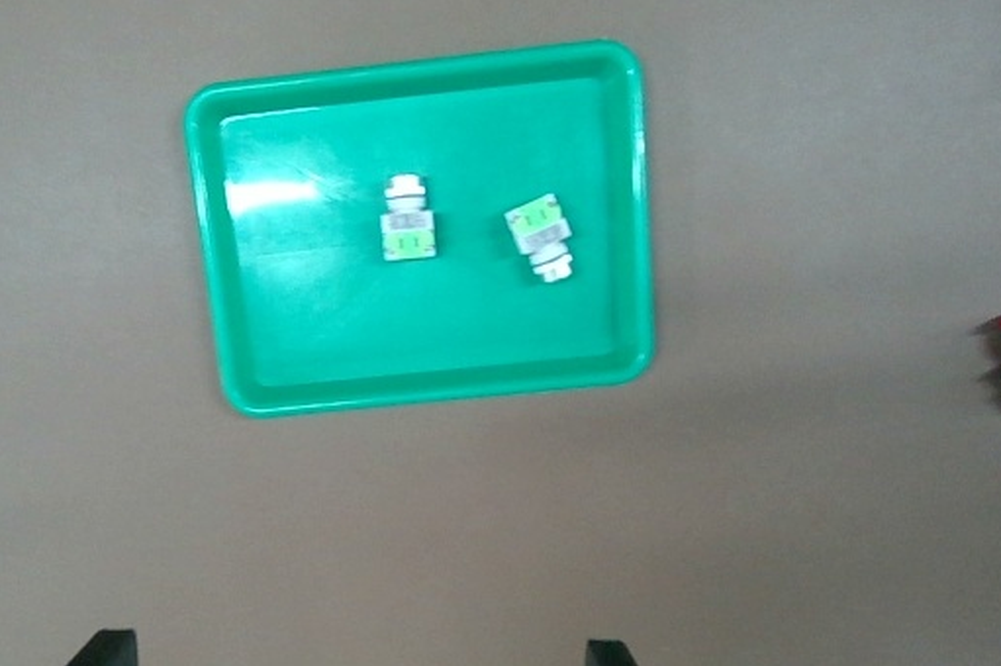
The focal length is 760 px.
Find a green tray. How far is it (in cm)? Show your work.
Position in the image: (322, 324)
Opposite edges: (205, 254), (647, 208)
Size in the image = sqrt((647 - 205)^2 + (254 - 208)^2) = 444 px
Physical size ≈ 33.7 cm
Distance from the camera = focal length * physical size / size in the image = 760 * 33.7 / 444 = 57.7 cm
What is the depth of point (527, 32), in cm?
56.6
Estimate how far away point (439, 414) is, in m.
0.626
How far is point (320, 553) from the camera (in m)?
0.653
